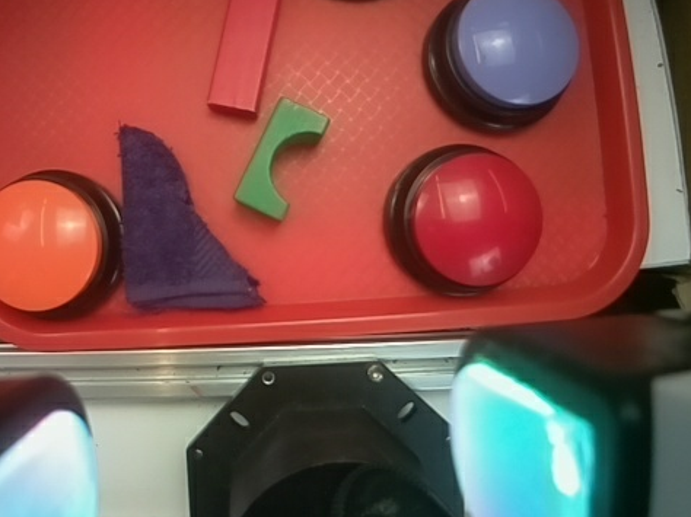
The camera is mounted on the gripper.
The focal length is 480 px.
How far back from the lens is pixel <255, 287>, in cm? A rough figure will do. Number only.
28

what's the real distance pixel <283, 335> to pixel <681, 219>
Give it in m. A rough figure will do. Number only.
0.27

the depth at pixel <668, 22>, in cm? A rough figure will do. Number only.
32

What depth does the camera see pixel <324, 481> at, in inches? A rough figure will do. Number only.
8

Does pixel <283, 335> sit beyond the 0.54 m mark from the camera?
No.

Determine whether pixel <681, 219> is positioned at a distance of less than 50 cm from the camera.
Yes.

